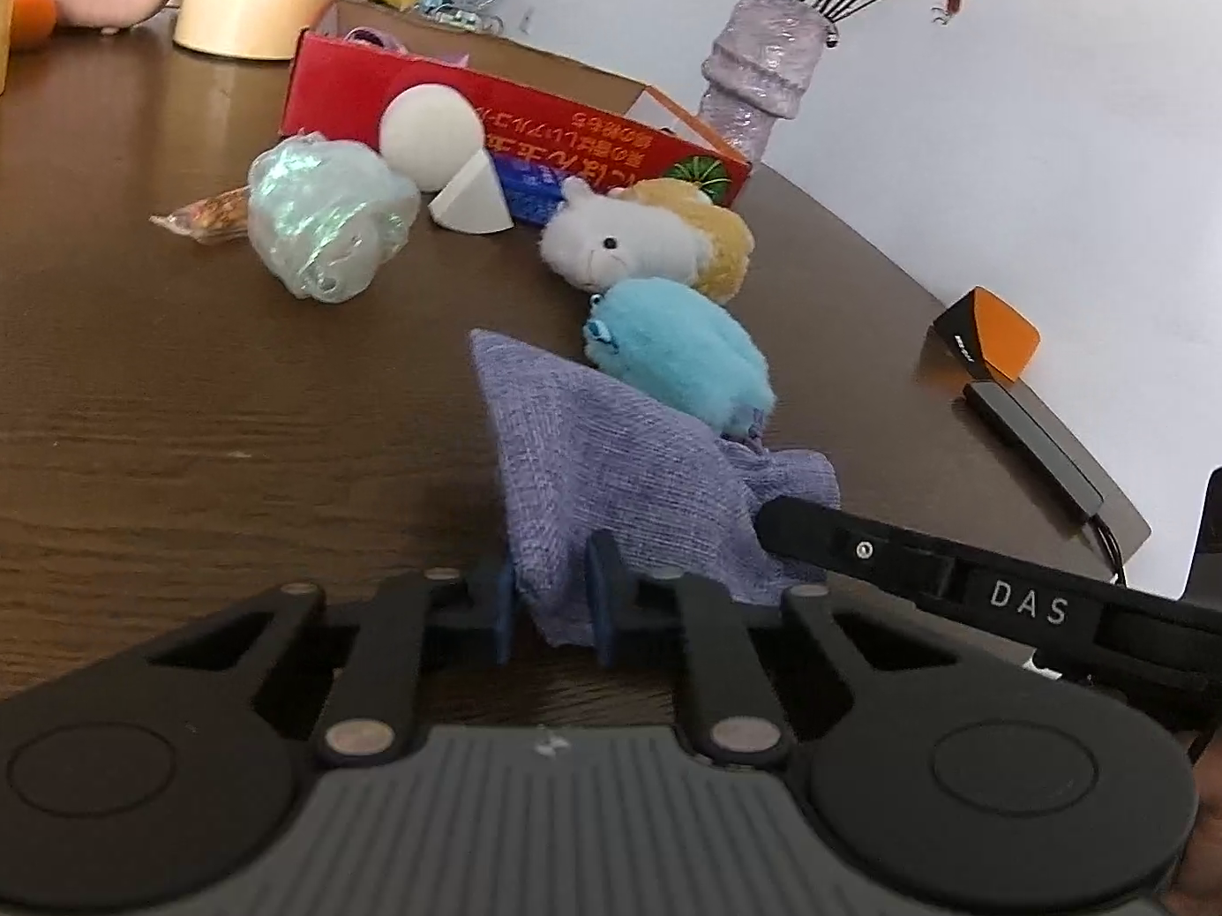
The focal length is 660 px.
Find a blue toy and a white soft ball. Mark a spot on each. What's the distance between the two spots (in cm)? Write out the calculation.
Blue toy: at (655, 335), depth ≈ 26.3 cm
White soft ball: at (429, 131), depth ≈ 34.9 cm
Gap across the image ≈ 16.5 cm
Depth gap = 34.9 − 26.3 = 8.6 cm
Straight-line distance = √(gap across the image² + depth gap²) = √(16.5² + 8.6²) = 18.6 cm
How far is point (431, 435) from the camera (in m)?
0.22
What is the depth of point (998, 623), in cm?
12.5
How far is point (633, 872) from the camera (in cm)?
4.0
